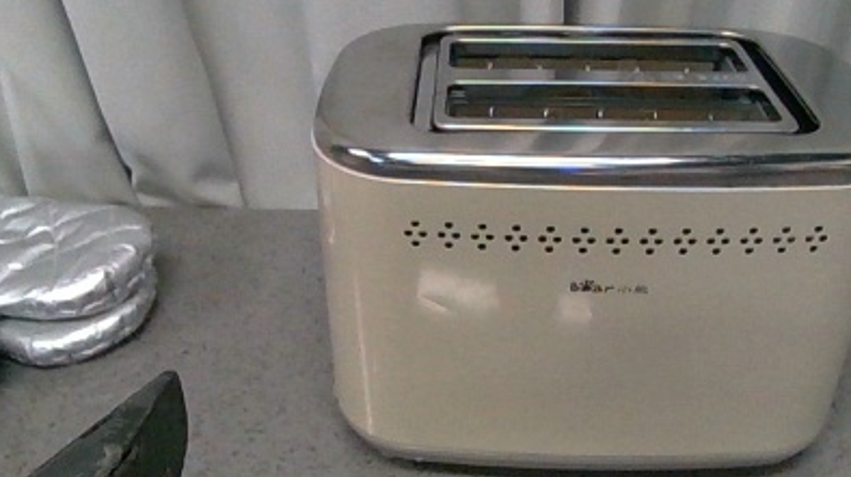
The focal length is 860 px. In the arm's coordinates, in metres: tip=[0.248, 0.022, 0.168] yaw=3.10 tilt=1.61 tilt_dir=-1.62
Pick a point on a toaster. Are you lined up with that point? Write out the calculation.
Toaster: at (603, 301)
Going straight down, the gripper lands: below the image
Gap right in the image ≈ 0.053 m
Gap up in the image ≈ 0.222 m
Image right, in the arm's axes = (cos(yaw), sin(yaw)) = (cos(3.10), sin(3.10)) = (-0.999, 0.042)
Image up, in the arm's axes = (-sin(yaw), cos(yaw)) = (-0.042, -0.999)
Move = gap right × image right + gap up × image up = 0.053 × (-0.999, 0.042) + 0.222 × (-0.042, -0.999) = (-0.062, -0.220) m
Target = tip + move = (0.248, 0.022) + (-0.062, -0.220) = (0.186, -0.198) m
Distance to move = √((-0.062)² + (-0.220)²) = 0.229 m
Lined up (within 0.02 m)? 0.229 ≥ 0.02, so no
